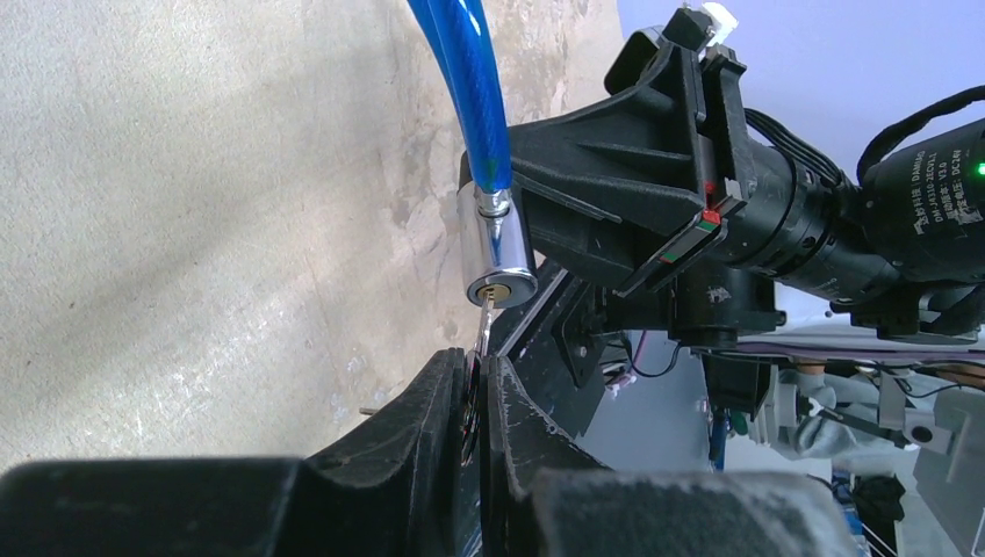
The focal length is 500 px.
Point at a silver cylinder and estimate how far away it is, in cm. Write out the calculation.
Location: (497, 266)
Edges: (491, 200), (503, 308)
Span in pixels = √((503 - 491)² + (308 - 200)²) = 109 px
Actual span ≈ 3.6 cm
Distance = focal length · actual span / span in pixels = 500 · 3.6 / 109 = 16.5 cm
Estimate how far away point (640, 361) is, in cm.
57.6
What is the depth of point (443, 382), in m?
0.112
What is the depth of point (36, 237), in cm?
15.1
